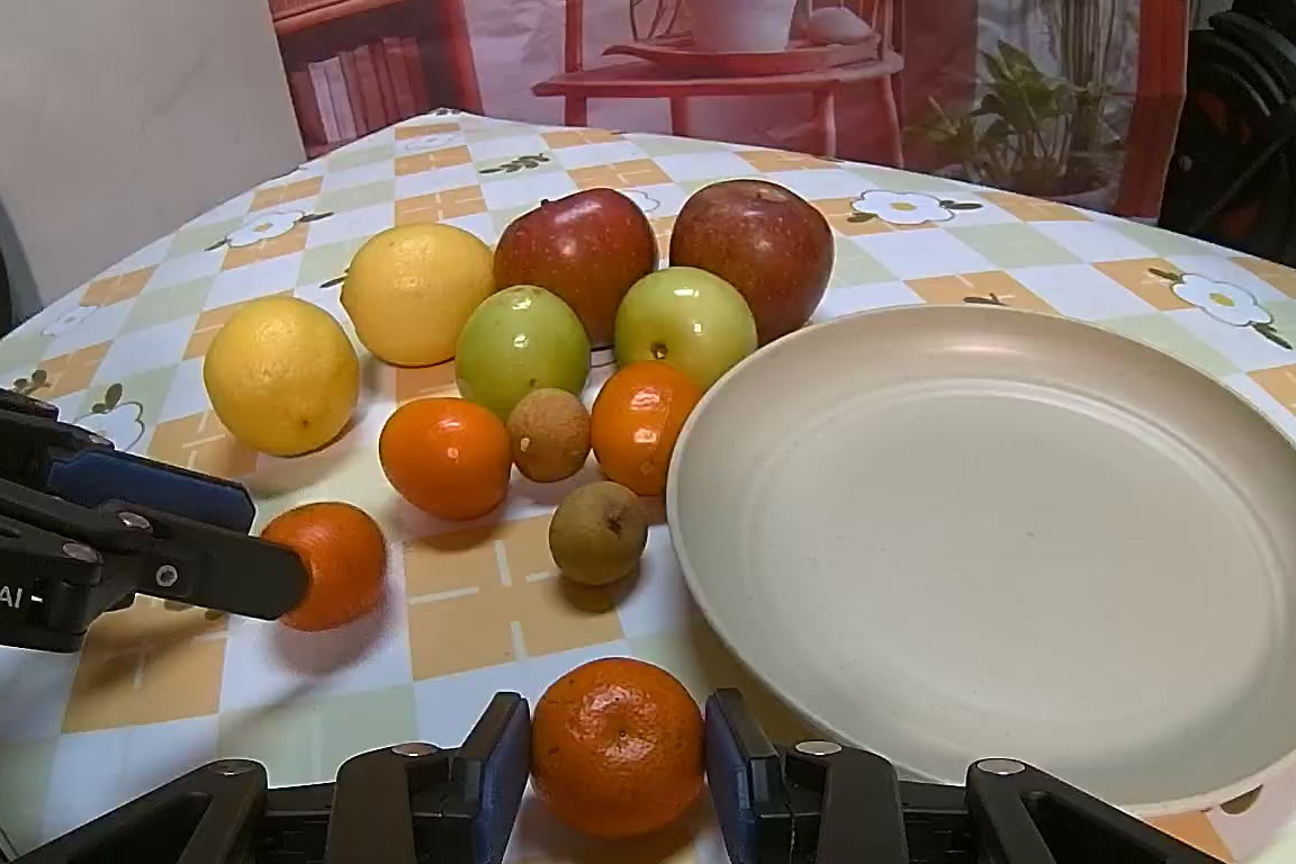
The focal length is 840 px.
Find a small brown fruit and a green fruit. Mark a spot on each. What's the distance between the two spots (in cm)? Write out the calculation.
Small brown fruit: pixel (546, 428), depth ≈ 24.7 cm
Green fruit: pixel (521, 341), depth ≈ 26.2 cm
Gap in the image plane ≈ 3.1 cm
Depth gap = 26.2 - 24.7 = 1.5 cm
Total distance = √(gap in the image plane² + depth gap²) = √(3.1² + 1.5²) = 3.4 cm
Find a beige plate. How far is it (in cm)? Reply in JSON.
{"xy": [965, 529], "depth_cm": 22.4}
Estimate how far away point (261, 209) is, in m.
0.531
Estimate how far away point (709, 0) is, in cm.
83.7
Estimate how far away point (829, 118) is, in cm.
95.4
